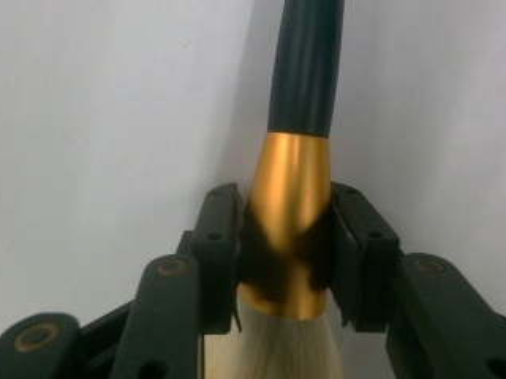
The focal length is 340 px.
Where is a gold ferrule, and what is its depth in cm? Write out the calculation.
Location: (286, 240)
Edge pixels: (283, 316), (294, 134)
Apparent span = sqrt((294 - 283)^2 + (316 - 134)^2) = 182 px
Actual span ≈ 4.1 cm
Distance = focal length * actual span / apparent span = 340 * 4.1 / 182 = 7.7 cm
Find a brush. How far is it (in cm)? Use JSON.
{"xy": [282, 348], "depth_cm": 7.5}
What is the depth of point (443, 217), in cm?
11.1
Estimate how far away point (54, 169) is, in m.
0.11
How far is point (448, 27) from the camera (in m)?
0.10
